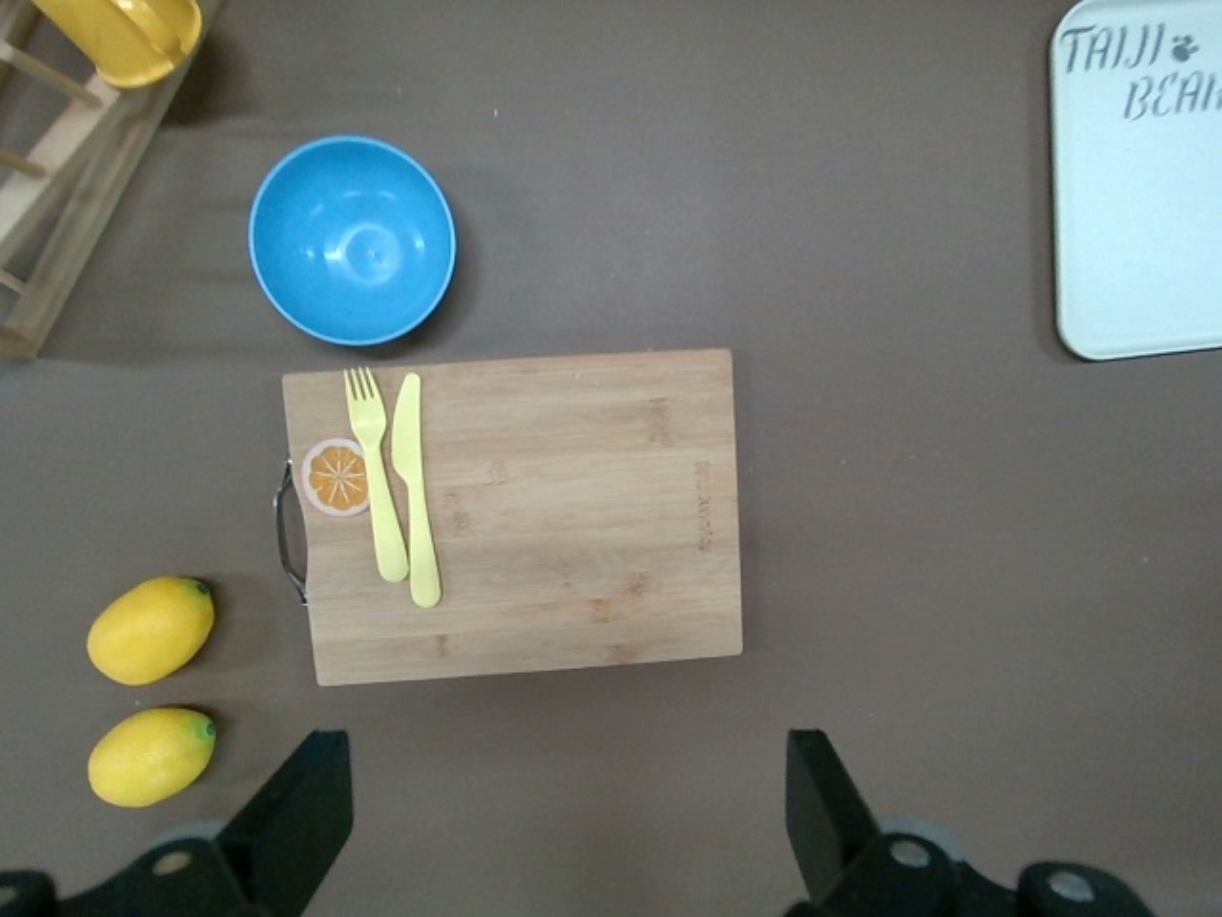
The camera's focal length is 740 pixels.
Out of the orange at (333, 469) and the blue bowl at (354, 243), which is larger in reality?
The blue bowl
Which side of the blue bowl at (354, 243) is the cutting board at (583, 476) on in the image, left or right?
Right
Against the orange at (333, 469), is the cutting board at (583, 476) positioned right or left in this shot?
Right
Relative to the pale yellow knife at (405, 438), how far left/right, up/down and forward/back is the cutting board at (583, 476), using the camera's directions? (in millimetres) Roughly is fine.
Right 129mm, down 28mm, forward 15mm
